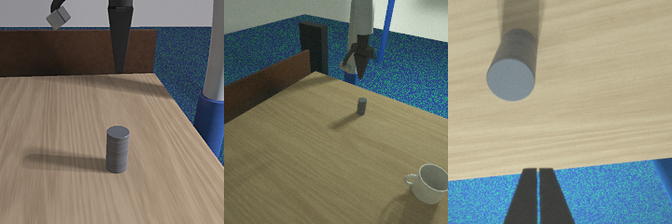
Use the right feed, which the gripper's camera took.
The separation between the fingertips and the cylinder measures 10.5 centimeters.
